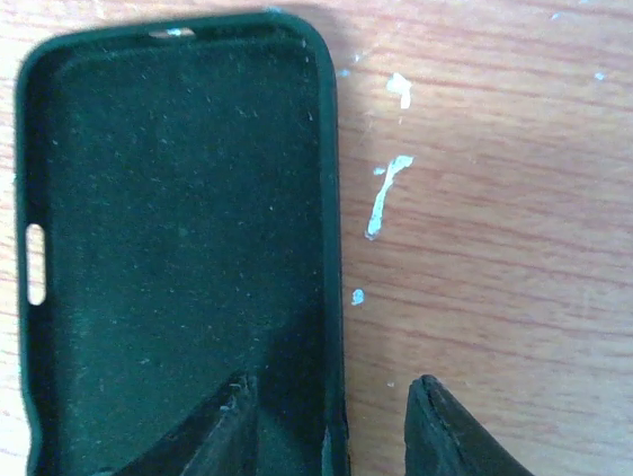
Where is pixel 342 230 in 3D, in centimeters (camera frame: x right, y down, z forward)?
(0.6, -0.2, 10.3)

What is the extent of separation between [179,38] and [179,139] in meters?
0.024

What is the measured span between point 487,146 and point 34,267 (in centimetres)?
11.6

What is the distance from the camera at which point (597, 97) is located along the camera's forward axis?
93mm

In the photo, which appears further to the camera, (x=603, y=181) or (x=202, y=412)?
(x=603, y=181)

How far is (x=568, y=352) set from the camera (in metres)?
0.096

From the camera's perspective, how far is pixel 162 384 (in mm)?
109

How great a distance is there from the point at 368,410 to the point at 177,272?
0.056 m

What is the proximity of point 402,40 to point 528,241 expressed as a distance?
2.11 inches

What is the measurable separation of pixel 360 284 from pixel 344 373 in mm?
22

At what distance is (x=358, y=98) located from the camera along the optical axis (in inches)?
4.00

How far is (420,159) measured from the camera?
100 millimetres

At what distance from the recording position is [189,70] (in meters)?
0.107

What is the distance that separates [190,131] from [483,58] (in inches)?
2.74

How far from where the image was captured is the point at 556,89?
0.094 metres

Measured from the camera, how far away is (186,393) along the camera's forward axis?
108mm

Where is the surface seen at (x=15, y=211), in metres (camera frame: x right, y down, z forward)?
(-0.078, -0.007, 0.116)

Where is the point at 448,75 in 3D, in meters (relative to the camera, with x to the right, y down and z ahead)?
(0.030, -0.037, 0.098)

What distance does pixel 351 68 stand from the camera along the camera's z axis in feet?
0.334

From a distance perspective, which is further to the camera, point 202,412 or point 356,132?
point 356,132

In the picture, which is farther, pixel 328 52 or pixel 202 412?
pixel 328 52
